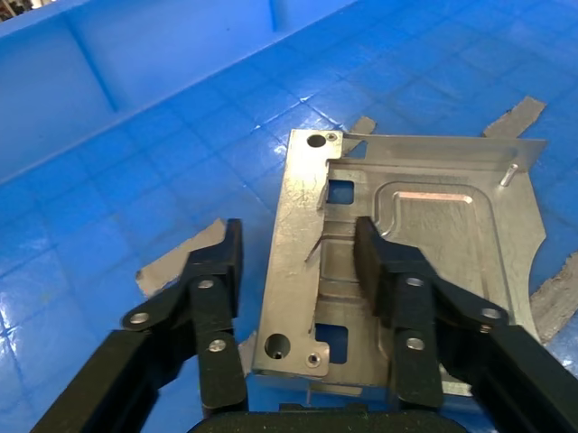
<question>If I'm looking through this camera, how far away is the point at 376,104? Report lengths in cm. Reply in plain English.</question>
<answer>Seen from the camera, the point at 376,104 lies at a depth of 24.4cm.</answer>
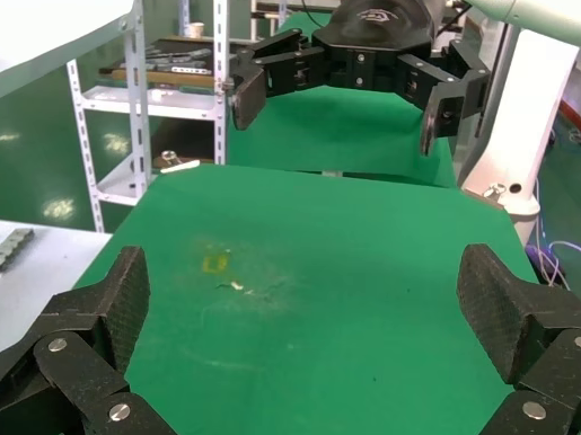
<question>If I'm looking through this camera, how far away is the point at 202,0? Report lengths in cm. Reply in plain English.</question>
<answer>Seen from the camera, the point at 202,0 lies at a depth of 384.3cm.</answer>
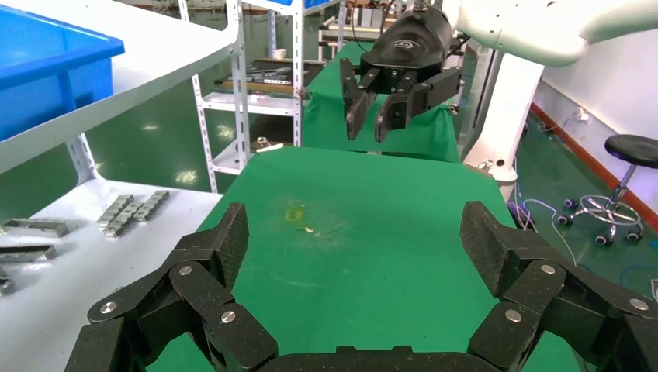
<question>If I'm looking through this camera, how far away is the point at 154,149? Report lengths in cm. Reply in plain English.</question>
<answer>Seen from the camera, the point at 154,149 lies at a depth of 251.2cm.</answer>
